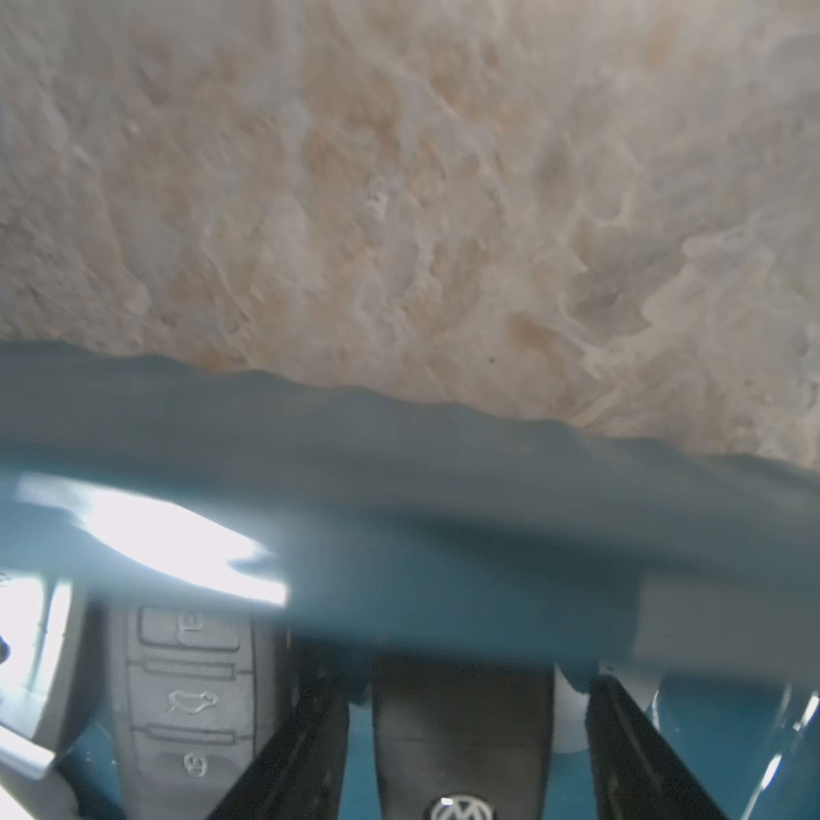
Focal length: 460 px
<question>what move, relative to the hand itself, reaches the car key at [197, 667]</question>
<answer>Approximately 4.7 centimeters left, 1.8 centimeters up and 0.9 centimeters back.</answer>
